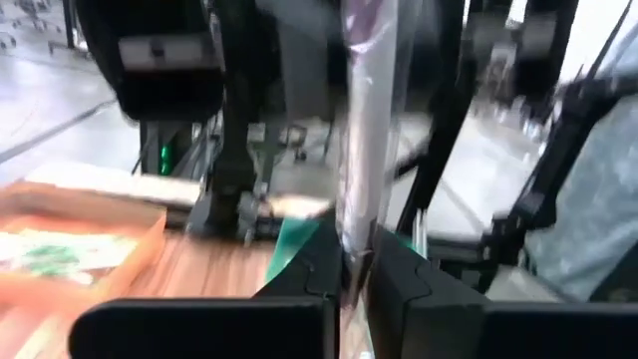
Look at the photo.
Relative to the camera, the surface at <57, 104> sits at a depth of 320.0 cm.
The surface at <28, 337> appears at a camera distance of 38.5 cm.
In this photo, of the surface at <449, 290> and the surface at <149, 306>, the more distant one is the surface at <449, 290>.
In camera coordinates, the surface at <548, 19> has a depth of 13.2 cm.
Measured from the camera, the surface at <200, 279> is 52.1 cm away.
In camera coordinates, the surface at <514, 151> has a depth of 423.9 cm.
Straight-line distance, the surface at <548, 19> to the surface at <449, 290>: 13.2 cm.
